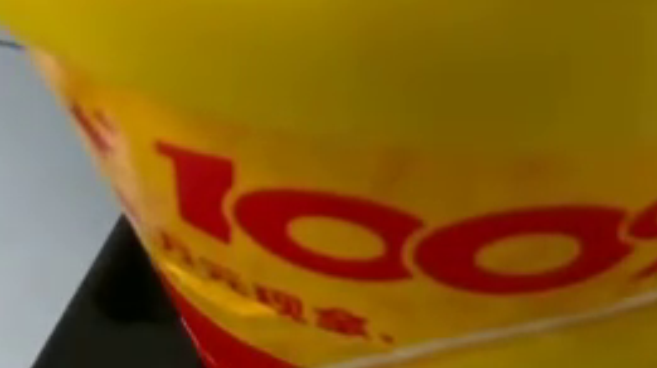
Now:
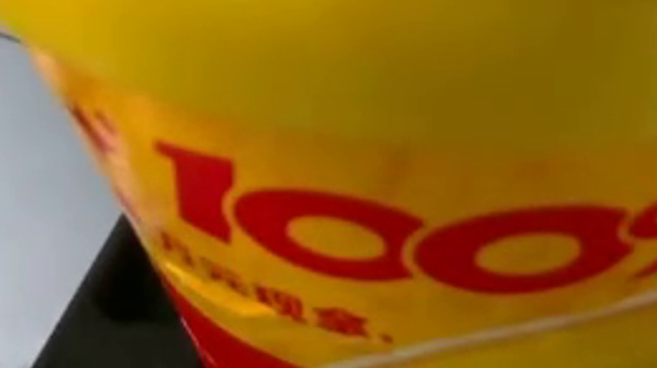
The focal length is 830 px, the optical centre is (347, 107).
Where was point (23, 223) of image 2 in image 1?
out of view
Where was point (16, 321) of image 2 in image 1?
out of view
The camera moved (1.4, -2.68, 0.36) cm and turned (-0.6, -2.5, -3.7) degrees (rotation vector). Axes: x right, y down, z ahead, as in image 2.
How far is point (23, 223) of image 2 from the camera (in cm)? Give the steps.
In image 1: out of view, so can't triangulate
Depth ≈ 129.1 cm
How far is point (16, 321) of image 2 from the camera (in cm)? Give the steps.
In image 1: out of view, so can't triangulate
Depth ≈ 122.6 cm
